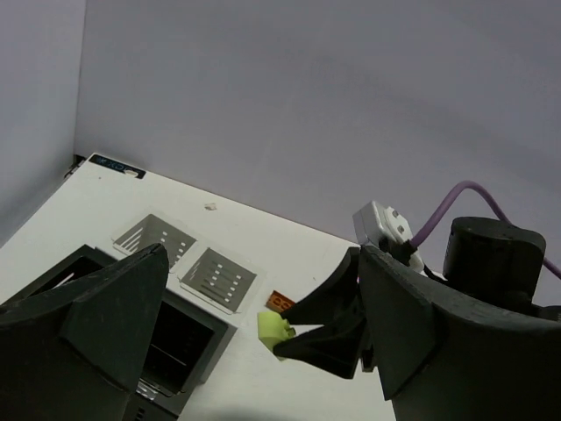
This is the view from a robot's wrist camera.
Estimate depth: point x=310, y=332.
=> Judging by eye, point x=310, y=332 is 319mm from the camera.
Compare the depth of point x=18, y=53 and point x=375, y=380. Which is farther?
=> As for point x=18, y=53 and point x=375, y=380, the farther away is point x=375, y=380.
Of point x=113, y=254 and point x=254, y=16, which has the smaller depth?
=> When point x=113, y=254 and point x=254, y=16 are compared by distance to the camera, the closer is point x=113, y=254.
